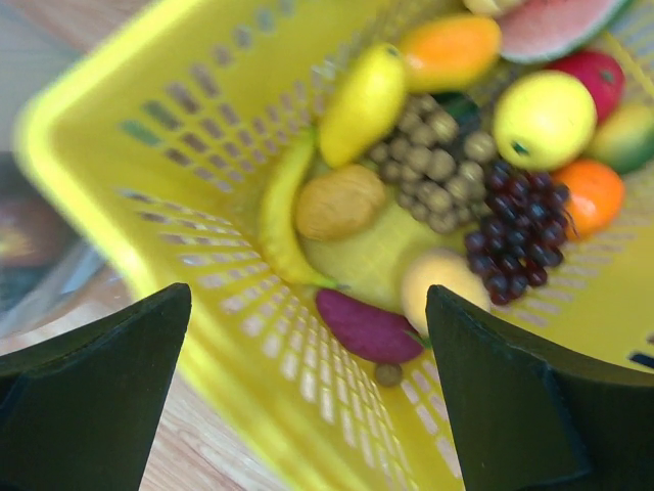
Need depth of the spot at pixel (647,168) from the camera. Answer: 37.5 centimetres
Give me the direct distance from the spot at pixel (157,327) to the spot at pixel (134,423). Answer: 2.7 centimetres
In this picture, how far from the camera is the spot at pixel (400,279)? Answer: 41.0 centimetres
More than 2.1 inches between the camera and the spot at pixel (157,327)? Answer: yes
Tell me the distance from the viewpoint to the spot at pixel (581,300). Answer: 30.8 centimetres
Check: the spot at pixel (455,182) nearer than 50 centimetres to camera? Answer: yes
